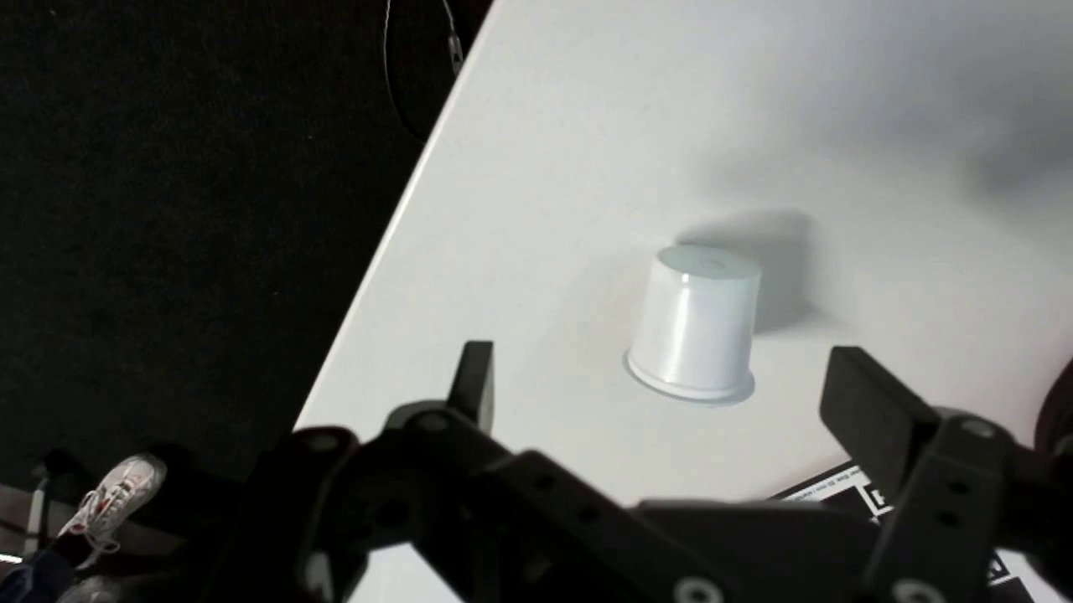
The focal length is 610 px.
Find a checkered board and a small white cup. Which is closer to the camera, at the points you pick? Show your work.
Checkered board: at (840, 488), depth ≈ 30.1 cm
Small white cup: at (687, 357), depth ≈ 21.3 cm
Depths: 21.3 < 30.1
Closer to the camera: small white cup
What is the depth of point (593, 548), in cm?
7.8
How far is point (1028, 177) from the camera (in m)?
0.223
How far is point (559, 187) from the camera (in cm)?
22.3
